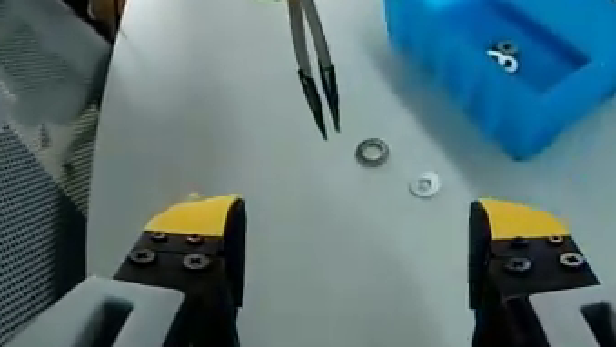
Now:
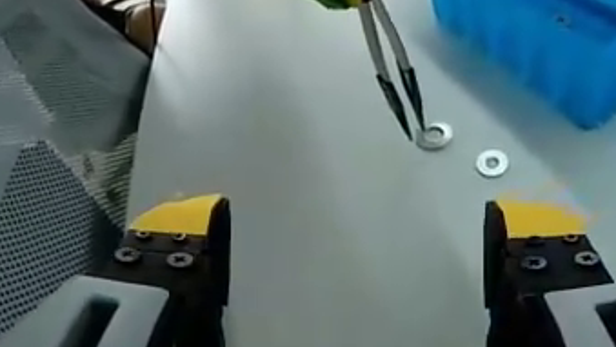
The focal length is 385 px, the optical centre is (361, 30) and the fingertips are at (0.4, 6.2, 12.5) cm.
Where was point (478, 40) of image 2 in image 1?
[426, 62]
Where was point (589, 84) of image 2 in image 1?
[524, 117]
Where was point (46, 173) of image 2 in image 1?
[13, 162]
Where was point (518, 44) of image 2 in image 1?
[462, 70]
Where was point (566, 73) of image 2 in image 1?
[503, 104]
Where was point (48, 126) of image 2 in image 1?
[14, 114]
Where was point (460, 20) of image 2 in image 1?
[411, 40]
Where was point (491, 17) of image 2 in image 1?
[440, 40]
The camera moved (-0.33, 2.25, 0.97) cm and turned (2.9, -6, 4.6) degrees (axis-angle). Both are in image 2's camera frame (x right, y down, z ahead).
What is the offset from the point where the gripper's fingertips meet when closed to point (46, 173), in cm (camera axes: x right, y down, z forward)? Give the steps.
In image 1: (13, 162)
Lens distortion: too large to triangulate
Depth by eye ≈ 17.8 cm
Right of the camera ≈ -21.0 cm
Down from the camera ≈ 9.5 cm
Offset = (right, down, depth) - fingertips = (-21.0, 9.5, 17.8) - (0.4, 6.2, 12.5) = (-21.4, 3.3, 5.3) cm
Would closing now pinch that exact spot? no
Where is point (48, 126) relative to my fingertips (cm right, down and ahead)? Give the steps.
In image 1: (14, 114)
Lens distortion: too large to triangulate
Depth by eye ≈ 20.6 cm
Right of the camera ≈ -23.0 cm
Down from the camera ≈ 7.0 cm
Offset = (right, down, depth) - fingertips = (-23.0, 7.0, 20.6) - (0.4, 6.2, 12.5) = (-23.4, 0.8, 8.1) cm
Would closing now pinch that exact spot? no
